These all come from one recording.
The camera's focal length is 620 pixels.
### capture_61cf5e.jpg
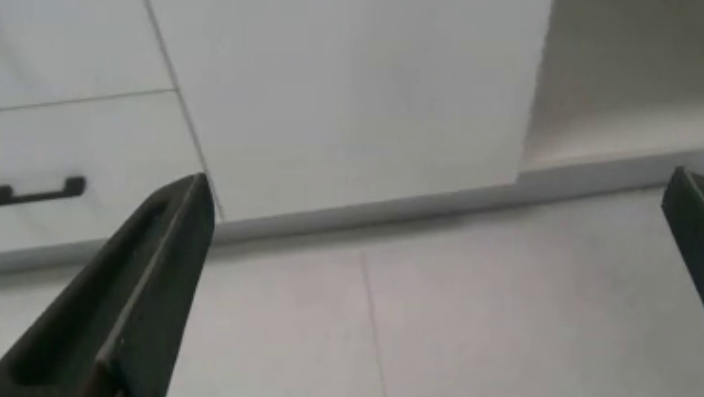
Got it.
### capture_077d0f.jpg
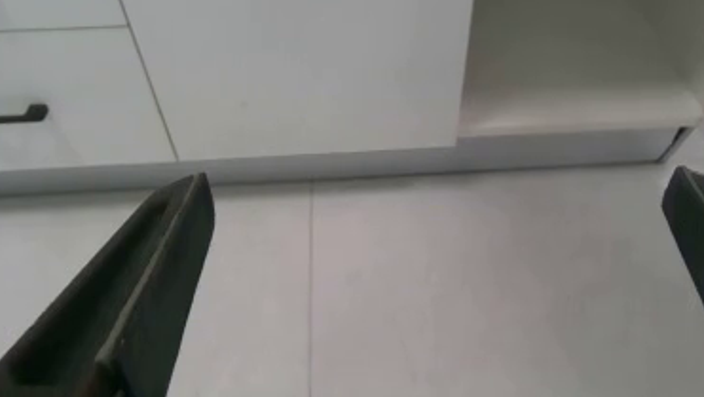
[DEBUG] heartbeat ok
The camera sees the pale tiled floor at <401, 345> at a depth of 79.1 centimeters.
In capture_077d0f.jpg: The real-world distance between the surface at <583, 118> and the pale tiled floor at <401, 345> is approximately 41.9 centimeters.
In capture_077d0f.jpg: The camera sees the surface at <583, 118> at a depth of 88.5 centimeters.
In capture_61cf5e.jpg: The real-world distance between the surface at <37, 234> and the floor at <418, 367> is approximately 49.7 centimeters.
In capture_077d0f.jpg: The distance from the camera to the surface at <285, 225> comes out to 92.5 centimeters.
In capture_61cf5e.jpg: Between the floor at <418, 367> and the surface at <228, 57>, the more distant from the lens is the floor at <418, 367>.
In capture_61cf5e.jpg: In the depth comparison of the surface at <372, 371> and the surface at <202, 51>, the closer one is the surface at <202, 51>.
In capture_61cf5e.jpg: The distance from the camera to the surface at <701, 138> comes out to 83.7 centimeters.
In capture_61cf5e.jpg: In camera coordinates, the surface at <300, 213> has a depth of 88.1 centimeters.
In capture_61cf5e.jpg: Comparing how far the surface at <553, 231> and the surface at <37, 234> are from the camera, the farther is the surface at <553, 231>.
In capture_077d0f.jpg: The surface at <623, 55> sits 99.0 centimeters from the camera.
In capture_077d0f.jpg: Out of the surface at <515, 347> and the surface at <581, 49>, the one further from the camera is the surface at <581, 49>.
